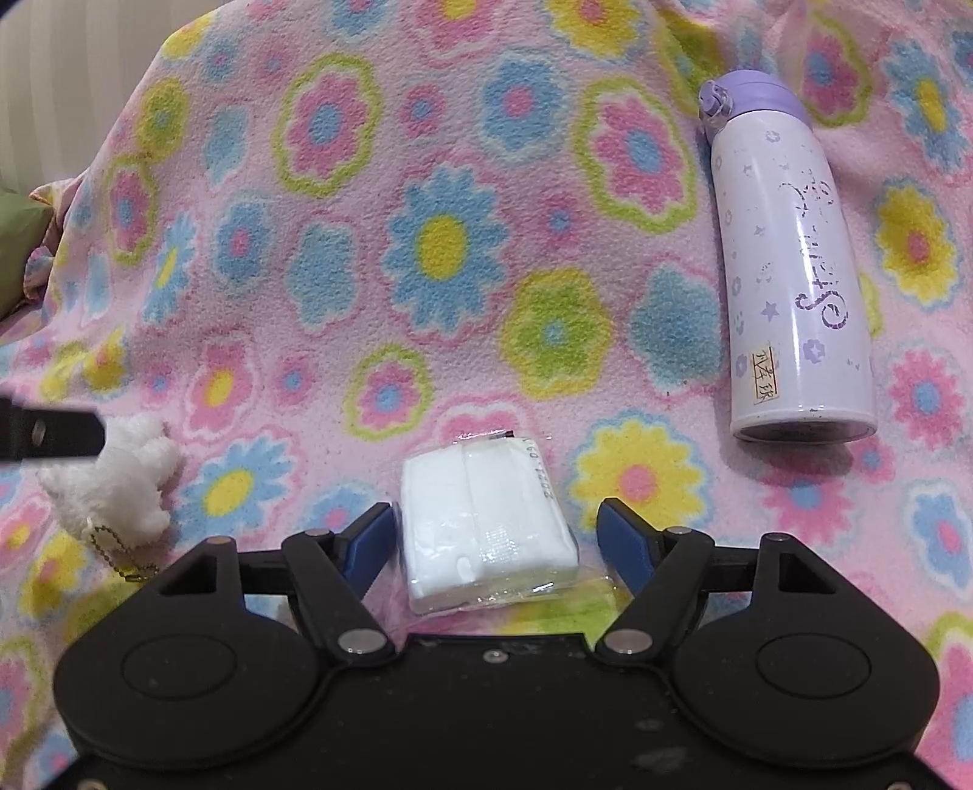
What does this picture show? It shows a black gripper around a small plastic-wrapped white packet on a flowery pink blanket, with a white and purple bottle and a fluffy white item nearby.
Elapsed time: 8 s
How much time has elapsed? 8 seconds have elapsed.
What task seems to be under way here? The gripper seems to be picking up or putting down the white plastic-wrapped packet.
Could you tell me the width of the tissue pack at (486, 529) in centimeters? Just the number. 4.5
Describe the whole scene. A black gripper with blue pads reaches over a pink fleece blanket covered in colourful flowers, with a white packet in clear plastic between its jaws. A white bottle with a purple lid lies to the right, and a fluffy white item with a ball chain is on the left.
